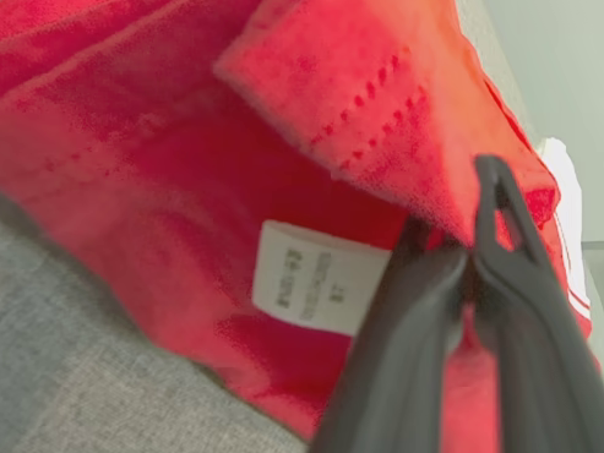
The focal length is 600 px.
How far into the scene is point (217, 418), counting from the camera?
15.5 cm.
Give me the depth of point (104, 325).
13.3 cm.
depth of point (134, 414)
13.9 cm.
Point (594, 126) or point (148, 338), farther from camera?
Point (594, 126).
